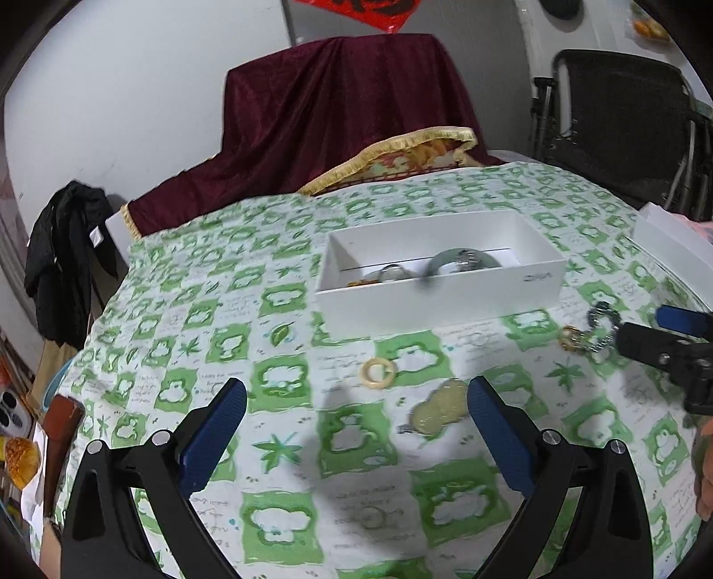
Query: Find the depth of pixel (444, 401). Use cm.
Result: 14.7 centimetres from the camera.
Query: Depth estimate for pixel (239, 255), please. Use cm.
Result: It's about 34.0 centimetres away.
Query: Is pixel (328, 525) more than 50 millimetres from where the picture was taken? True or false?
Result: True.
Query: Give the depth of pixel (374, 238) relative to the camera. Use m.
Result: It's roughly 0.248 metres from the lens.
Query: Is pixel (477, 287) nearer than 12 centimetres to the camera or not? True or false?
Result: False.
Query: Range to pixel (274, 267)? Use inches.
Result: It's 11.6 inches away.
